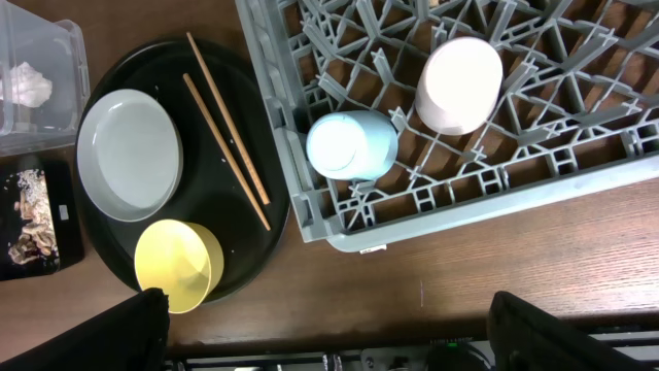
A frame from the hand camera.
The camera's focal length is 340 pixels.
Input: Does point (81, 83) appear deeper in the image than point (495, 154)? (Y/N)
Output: Y
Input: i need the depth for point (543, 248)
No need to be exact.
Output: 0.34 meters.
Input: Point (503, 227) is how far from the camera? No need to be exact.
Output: Roughly 0.35 meters from the viewpoint.
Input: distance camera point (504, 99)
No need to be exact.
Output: Maybe 0.33 meters.
